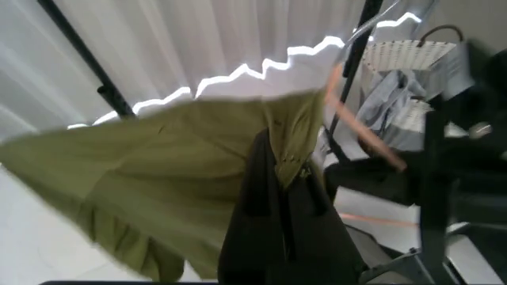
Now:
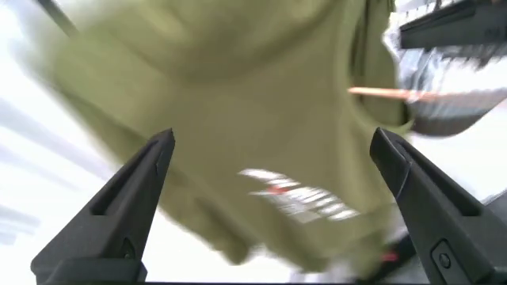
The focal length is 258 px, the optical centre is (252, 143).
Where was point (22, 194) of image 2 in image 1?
out of view
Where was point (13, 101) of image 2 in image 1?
out of view
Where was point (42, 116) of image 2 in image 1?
out of view
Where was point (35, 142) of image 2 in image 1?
out of view
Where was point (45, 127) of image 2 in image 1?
out of view
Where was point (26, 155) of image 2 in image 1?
out of view
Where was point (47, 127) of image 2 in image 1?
out of view
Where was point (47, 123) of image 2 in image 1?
out of view
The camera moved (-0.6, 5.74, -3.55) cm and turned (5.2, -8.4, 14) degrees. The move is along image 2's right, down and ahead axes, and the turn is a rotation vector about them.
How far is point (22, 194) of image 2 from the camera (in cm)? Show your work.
Match in image 1: out of view, so can't triangulate
Depth by eye: about 127.6 cm
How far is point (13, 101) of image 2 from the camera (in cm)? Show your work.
Match in image 1: out of view, so can't triangulate
Depth by eye: about 103.1 cm
